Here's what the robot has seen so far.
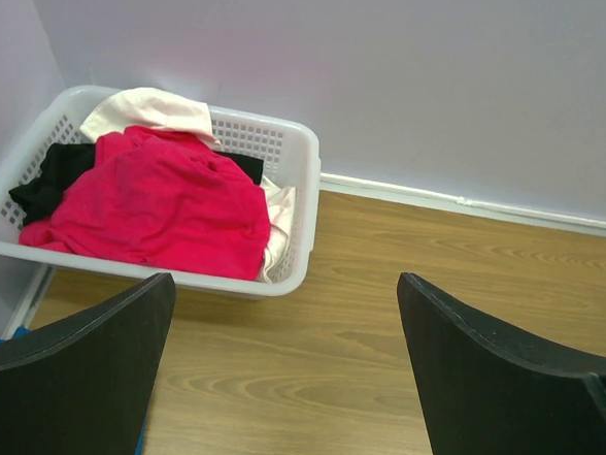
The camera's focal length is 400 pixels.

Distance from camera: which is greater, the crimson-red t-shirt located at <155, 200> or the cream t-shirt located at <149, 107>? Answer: The cream t-shirt.
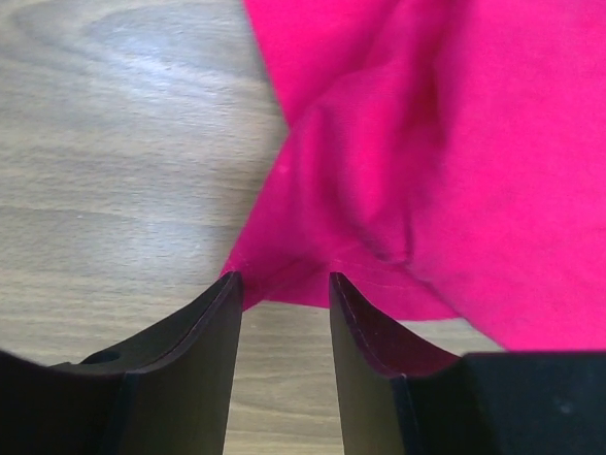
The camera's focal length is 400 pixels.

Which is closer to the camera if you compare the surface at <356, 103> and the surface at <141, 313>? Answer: The surface at <356, 103>.
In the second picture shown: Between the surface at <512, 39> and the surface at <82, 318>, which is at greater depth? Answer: The surface at <82, 318>.
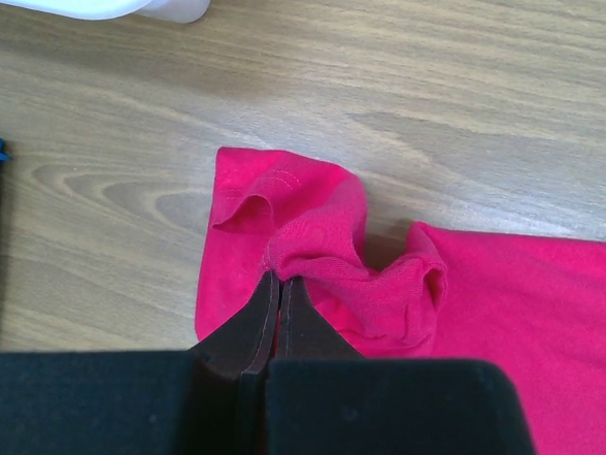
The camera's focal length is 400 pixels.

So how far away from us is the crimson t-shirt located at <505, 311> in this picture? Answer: 0.221 m.
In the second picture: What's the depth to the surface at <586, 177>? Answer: 0.153 m.
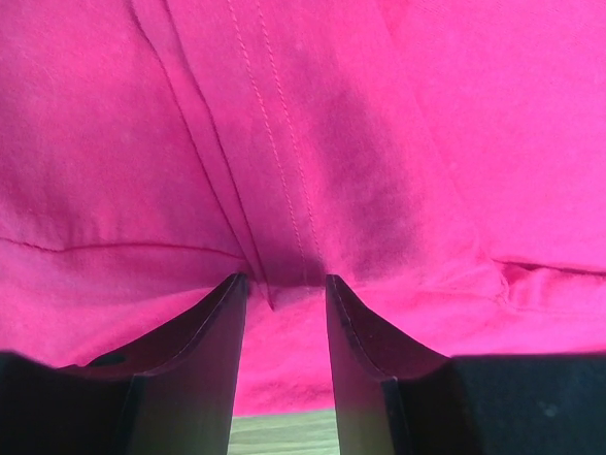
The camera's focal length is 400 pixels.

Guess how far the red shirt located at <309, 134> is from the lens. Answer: 0.131 m.
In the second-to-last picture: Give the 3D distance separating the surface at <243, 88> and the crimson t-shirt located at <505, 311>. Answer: 0.195 m.
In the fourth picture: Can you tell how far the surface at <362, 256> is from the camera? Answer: 0.154 m.
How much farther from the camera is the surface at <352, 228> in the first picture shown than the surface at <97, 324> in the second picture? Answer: 0.438 m.
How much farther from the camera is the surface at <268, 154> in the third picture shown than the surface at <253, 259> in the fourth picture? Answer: 0.079 m.
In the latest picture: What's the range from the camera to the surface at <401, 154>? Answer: 0.137 m.
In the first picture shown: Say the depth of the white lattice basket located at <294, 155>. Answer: 0.573 m.
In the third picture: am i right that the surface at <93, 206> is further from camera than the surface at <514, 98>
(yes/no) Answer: Yes.
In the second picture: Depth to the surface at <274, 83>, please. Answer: 0.143 m.
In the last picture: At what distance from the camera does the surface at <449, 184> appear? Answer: 0.150 m.
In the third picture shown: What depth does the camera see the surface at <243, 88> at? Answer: 0.237 m.
